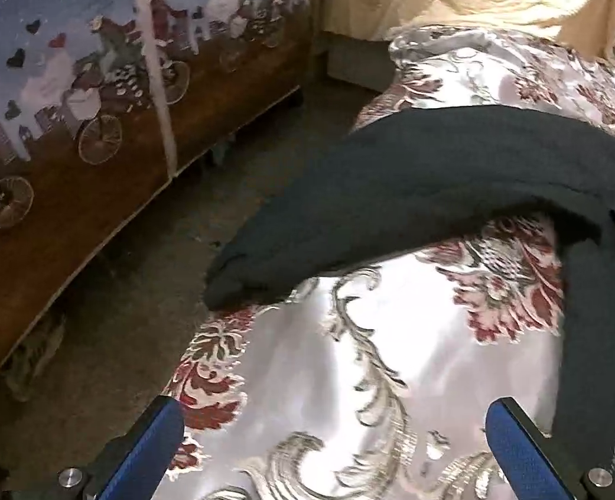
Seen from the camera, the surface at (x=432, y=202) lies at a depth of 28 cm.
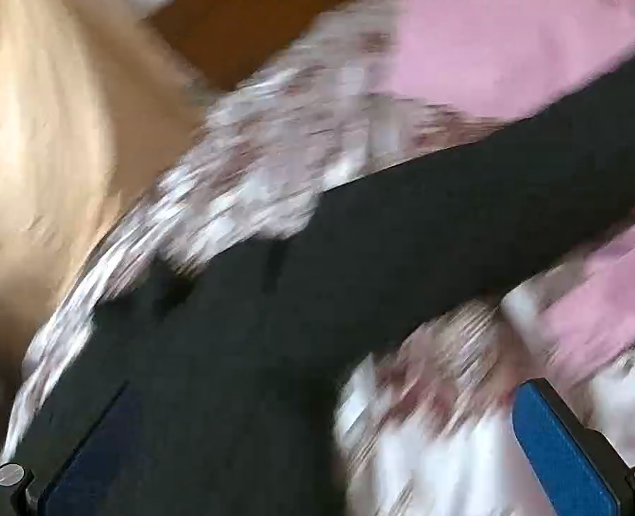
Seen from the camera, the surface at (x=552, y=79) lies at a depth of 39 cm.
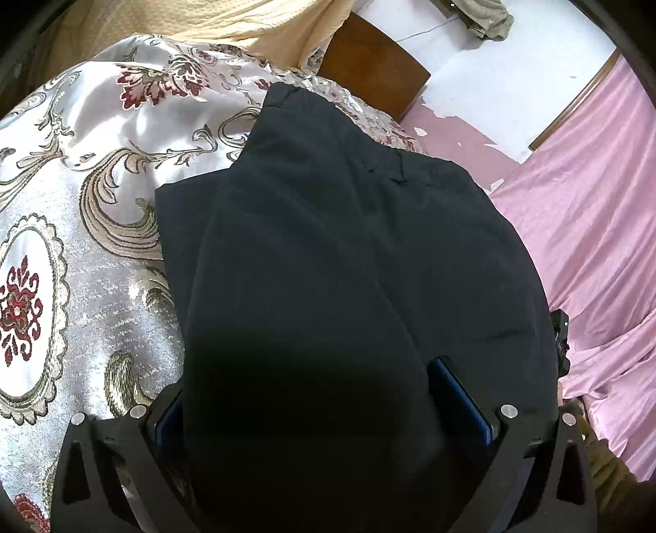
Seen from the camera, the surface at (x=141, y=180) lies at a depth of 11 cm.
